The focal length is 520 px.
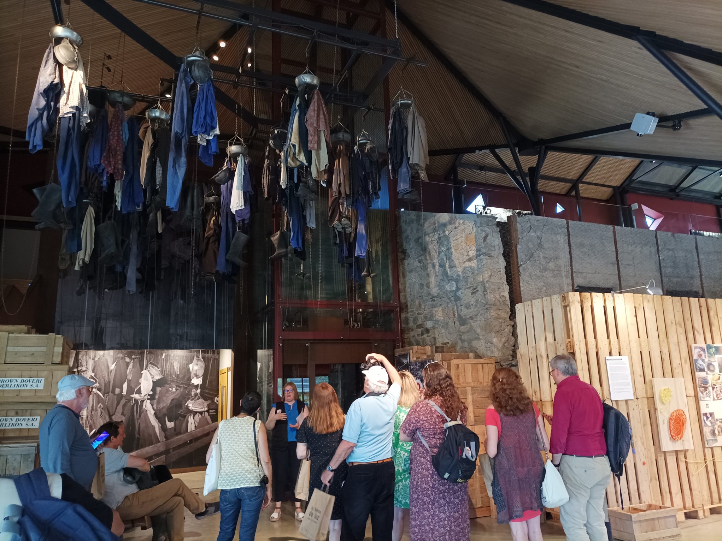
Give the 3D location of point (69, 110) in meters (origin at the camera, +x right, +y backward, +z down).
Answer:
(-2.89, -5.14, -1.59)

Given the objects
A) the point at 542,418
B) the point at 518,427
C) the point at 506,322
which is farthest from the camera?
the point at 506,322

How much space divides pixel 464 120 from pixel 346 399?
296 inches

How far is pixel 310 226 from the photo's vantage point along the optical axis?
7.68m

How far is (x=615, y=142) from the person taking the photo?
9943 mm

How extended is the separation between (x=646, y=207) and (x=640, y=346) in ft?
13.5

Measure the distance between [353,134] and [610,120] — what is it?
4721 millimetres

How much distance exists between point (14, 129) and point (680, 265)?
12.9m

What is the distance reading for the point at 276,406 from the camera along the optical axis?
7.18 metres

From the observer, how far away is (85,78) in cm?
543

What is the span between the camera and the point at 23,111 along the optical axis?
935cm

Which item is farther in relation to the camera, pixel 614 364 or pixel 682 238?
pixel 682 238

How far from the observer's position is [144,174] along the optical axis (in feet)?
21.6

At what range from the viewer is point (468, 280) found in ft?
27.5

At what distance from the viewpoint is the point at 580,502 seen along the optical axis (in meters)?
4.26

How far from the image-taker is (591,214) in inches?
371

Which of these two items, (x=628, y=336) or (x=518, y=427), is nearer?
(x=518, y=427)

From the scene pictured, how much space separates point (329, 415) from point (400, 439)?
97 cm

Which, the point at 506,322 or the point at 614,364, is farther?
the point at 506,322

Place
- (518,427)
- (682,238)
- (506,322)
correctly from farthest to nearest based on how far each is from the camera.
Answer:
(682,238) → (506,322) → (518,427)

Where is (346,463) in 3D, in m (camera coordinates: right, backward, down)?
(-0.11, -4.05, 1.51)

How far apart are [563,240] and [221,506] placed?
6707mm

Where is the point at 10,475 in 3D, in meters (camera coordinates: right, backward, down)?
(-1.20, -1.77, 0.70)
